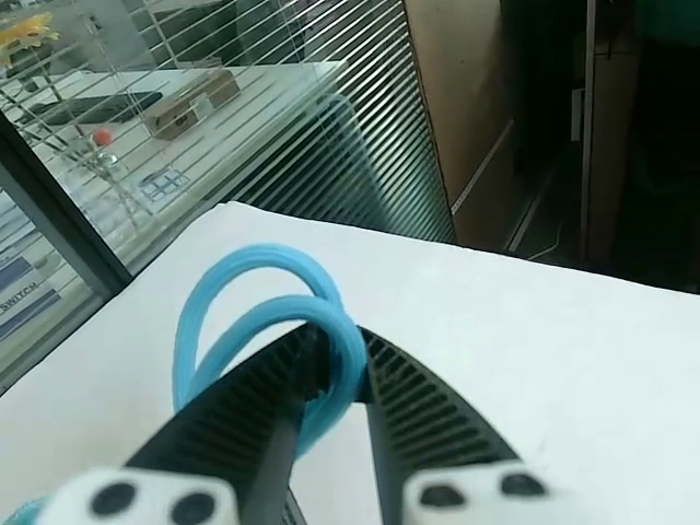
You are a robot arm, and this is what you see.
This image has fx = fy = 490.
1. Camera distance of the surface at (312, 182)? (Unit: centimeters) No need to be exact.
95 centimeters
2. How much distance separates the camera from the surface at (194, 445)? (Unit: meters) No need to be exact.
0.09 meters
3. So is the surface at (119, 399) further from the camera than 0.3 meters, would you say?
yep
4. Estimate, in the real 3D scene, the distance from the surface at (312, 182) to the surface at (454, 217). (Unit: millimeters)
580 millimeters
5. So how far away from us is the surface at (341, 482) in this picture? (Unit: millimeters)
371 millimeters
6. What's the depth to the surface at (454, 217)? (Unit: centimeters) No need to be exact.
140 centimeters
